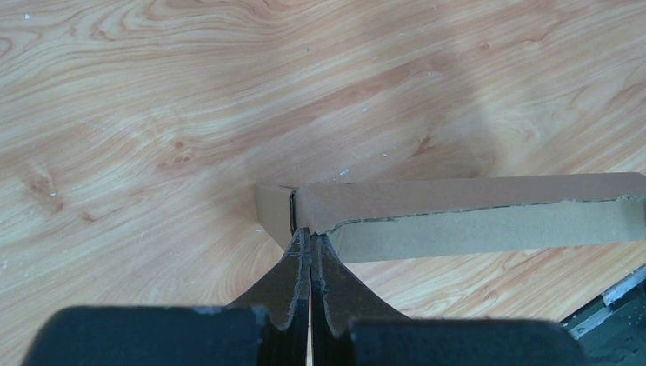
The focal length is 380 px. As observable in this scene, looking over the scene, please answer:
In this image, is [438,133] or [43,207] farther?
[438,133]

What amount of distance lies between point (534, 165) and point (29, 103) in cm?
40.5

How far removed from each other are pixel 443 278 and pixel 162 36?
290 millimetres

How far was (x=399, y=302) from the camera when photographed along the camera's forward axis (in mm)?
306

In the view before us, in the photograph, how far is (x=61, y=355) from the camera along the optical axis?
0.029 metres

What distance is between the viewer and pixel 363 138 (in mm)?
305

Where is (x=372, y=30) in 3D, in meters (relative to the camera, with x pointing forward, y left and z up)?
(0.313, -0.041, 0.125)

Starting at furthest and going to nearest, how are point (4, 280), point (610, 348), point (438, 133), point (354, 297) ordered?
point (610, 348) > point (438, 133) > point (4, 280) > point (354, 297)

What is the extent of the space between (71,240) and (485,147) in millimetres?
332

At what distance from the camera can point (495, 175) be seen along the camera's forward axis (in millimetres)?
337

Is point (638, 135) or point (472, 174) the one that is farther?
point (638, 135)

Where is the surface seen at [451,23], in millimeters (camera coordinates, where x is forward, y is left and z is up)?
(333, -112, 139)

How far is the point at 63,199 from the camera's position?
0.245 meters

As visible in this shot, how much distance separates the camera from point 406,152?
0.315 m

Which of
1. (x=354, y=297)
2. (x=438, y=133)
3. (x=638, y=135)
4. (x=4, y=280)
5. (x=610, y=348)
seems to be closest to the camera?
(x=354, y=297)

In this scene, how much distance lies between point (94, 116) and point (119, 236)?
0.084 meters

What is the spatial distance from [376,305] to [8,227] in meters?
0.267

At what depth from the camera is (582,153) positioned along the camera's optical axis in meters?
0.365

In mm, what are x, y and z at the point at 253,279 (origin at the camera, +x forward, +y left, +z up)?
(276, 52, -72)

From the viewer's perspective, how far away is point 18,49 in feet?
0.799

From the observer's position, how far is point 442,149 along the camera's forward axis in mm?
324

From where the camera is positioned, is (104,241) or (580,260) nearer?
(104,241)

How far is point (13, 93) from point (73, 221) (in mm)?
92
